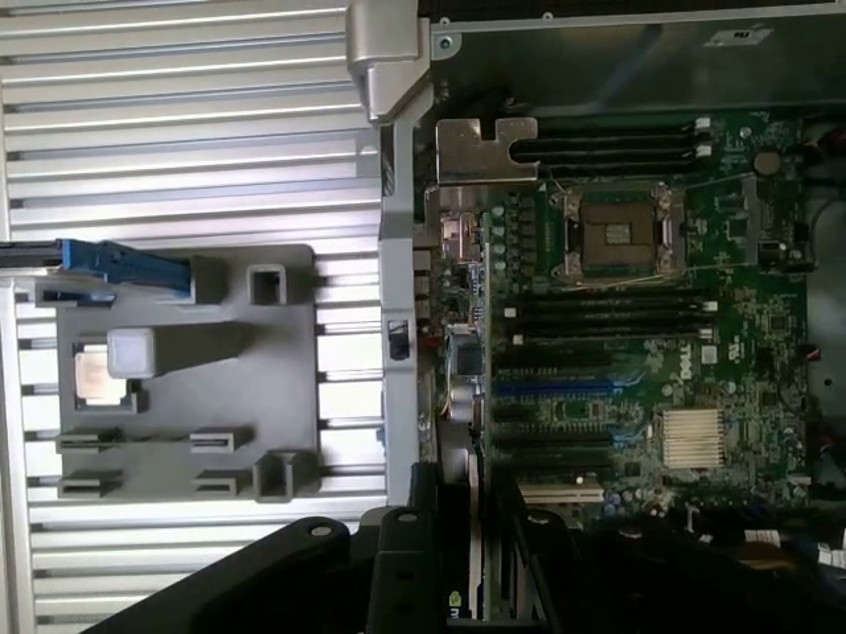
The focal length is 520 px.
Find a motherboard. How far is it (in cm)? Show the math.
Location: (629, 349)
Endpoints: (617, 118), (637, 513)
Apparent size = √((637 - 617)² + (513 - 118)²) = 396 px
Physical size ≈ 30.4 cm
Depth = focal length × physical size / apparent size = 520 × 30.4 / 396 = 39.9 cm
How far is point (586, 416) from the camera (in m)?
0.40
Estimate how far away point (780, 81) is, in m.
0.34
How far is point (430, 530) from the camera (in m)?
0.10
